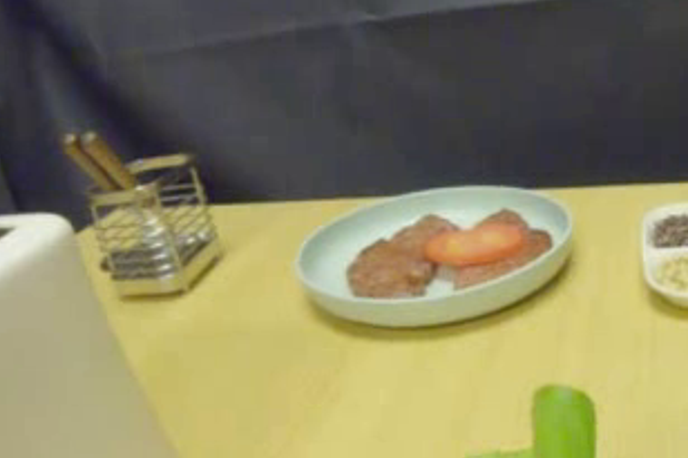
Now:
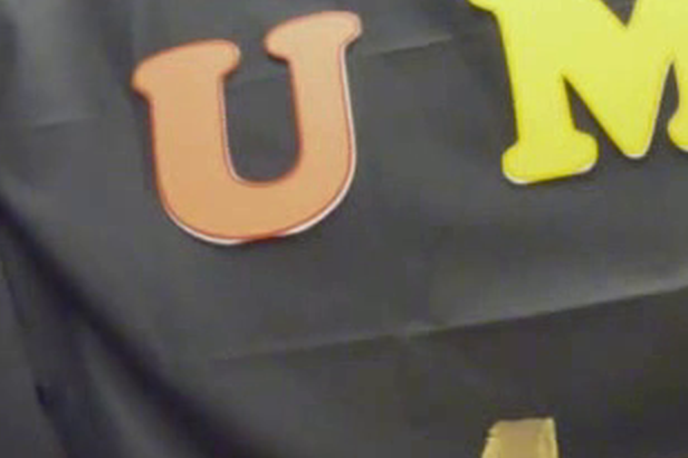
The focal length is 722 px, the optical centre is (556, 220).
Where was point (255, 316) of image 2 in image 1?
[197, 17]
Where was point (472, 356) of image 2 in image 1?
[417, 53]
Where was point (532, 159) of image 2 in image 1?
out of view
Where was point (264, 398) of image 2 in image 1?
[196, 93]
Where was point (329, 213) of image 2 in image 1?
out of view
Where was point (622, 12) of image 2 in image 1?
out of view
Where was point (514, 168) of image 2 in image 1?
out of view
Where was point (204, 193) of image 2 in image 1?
out of view
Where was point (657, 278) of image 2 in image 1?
out of view
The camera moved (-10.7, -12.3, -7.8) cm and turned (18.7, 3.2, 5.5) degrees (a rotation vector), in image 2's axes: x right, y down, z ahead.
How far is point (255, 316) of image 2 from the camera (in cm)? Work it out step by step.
Match in image 1: (197, 17)
Lens distortion: too large to triangulate
Estimated depth ≈ 85.9 cm
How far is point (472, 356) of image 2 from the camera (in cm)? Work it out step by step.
Match in image 1: (417, 53)
Lens distortion: too large to triangulate
Estimated depth ≈ 86.2 cm
